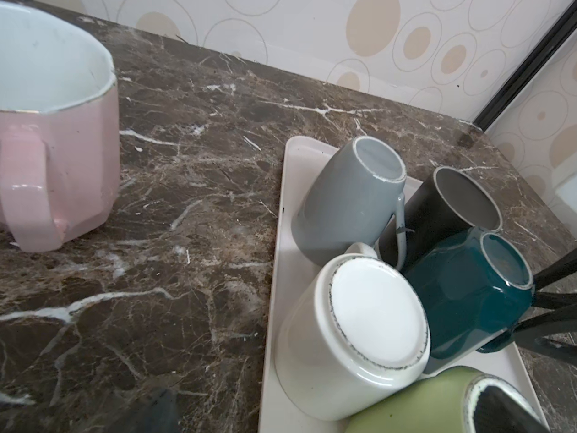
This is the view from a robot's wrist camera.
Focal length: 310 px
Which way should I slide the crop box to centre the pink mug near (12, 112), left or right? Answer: left
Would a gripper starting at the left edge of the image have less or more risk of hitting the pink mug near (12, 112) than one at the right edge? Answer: more
